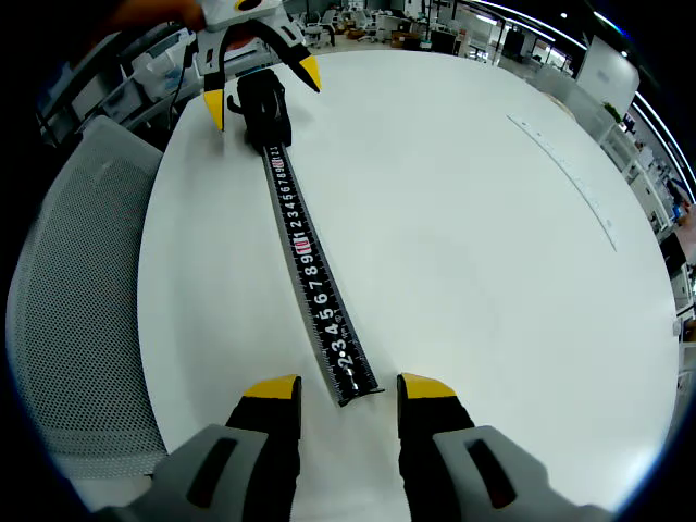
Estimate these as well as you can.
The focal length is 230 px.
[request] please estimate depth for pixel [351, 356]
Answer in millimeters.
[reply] 124 mm
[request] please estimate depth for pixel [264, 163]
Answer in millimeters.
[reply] 201 mm
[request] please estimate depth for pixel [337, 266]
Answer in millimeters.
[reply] 160 mm
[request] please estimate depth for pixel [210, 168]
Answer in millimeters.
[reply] 211 mm
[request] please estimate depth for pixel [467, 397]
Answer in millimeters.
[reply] 122 mm
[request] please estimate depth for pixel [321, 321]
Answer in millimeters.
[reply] 133 mm
